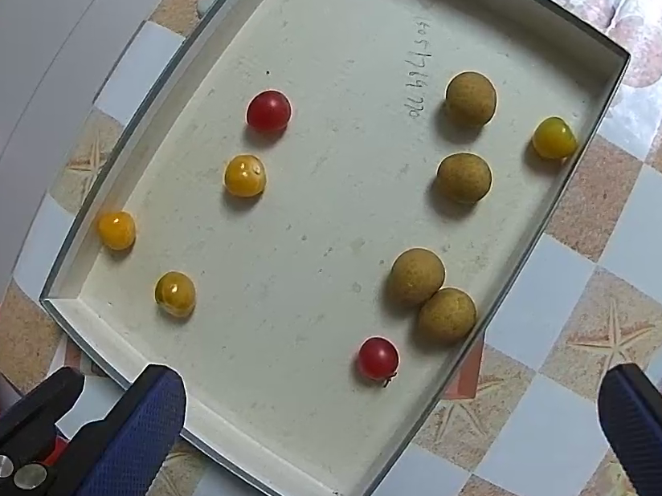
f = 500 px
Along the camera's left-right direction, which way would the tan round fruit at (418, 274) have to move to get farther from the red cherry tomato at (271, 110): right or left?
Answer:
right
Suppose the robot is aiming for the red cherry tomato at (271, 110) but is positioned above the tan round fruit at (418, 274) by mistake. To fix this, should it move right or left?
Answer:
left
